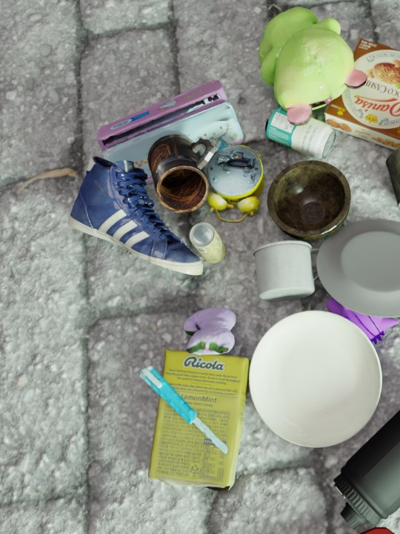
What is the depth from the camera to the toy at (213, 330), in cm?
95.4
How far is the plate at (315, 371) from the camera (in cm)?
92.9
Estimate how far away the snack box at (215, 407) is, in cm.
93.6
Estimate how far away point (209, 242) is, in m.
0.97
